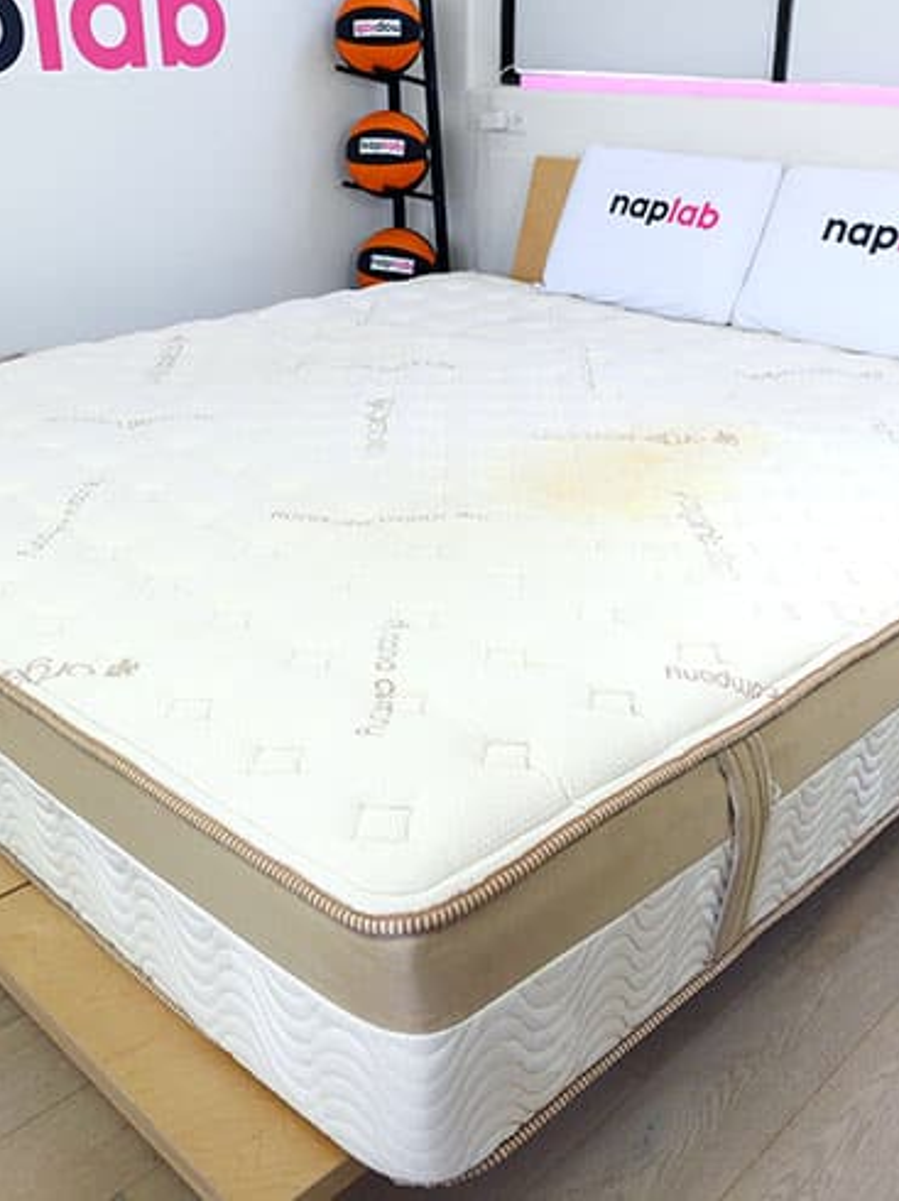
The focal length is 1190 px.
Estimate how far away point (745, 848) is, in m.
1.280
